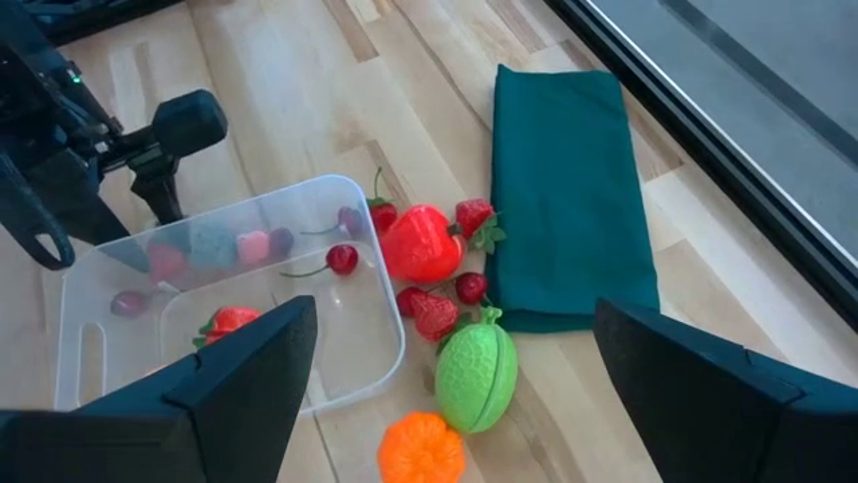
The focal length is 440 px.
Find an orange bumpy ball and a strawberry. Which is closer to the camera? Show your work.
Orange bumpy ball: at (421, 451), depth ≈ 25.4 cm
Strawberry: at (436, 310), depth ≈ 29.8 cm
Comparison: 25.4 < 29.8
Closer: orange bumpy ball
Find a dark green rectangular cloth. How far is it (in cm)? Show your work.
Location: (570, 259)
Endpoints: (492, 202), (640, 189)
Apparent span = √((640 - 492)² + (202 - 189)²) = 149 px
True span ≈ 11.9 cm
Depth = focal length · true span / apparent span = 440 · 11.9 / 149 = 35.1 cm
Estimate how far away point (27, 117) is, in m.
0.24
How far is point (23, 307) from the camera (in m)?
0.35
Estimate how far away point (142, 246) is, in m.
0.29
